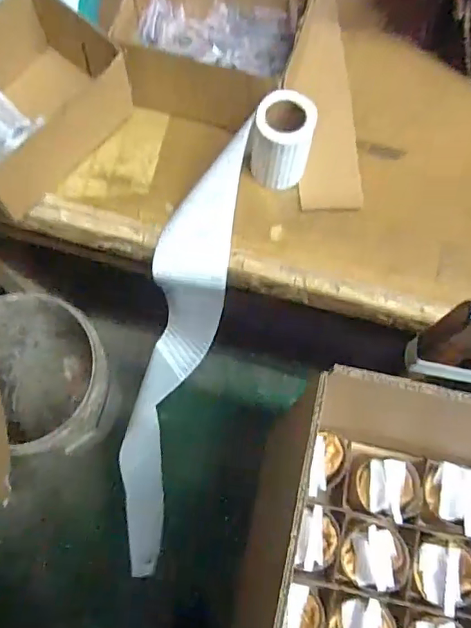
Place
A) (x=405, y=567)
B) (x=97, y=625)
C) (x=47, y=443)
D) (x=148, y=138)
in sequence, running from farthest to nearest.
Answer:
(x=97, y=625)
(x=47, y=443)
(x=405, y=567)
(x=148, y=138)

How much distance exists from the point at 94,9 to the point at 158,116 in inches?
7.01

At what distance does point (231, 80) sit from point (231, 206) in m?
0.14

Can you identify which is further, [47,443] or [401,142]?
[47,443]

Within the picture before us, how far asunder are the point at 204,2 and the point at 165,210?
277mm

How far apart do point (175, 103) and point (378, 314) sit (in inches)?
13.02

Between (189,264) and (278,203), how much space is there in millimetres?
123

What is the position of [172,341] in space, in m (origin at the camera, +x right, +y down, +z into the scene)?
(-0.110, 0.046, 0.827)

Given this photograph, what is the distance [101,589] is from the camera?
3.945 feet

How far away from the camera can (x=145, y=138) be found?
61.1cm

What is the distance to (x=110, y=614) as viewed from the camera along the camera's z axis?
1179mm

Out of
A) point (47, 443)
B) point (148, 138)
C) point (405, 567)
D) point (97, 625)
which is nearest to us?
point (148, 138)

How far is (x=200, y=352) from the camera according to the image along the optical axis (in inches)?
31.58

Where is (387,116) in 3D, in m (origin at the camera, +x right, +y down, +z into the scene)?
(0.181, -0.242, 0.653)

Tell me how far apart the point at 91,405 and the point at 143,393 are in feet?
0.57

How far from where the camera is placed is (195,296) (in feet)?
2.58

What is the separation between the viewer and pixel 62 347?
1.32 m

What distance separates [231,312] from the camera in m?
0.75

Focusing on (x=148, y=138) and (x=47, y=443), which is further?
(x=47, y=443)

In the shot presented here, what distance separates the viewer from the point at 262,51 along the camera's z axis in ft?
2.04

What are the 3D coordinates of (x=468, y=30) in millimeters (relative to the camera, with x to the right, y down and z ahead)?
(262, -324, 619)

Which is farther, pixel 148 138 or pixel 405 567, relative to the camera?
pixel 405 567

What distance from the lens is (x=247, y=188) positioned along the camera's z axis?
1.908ft
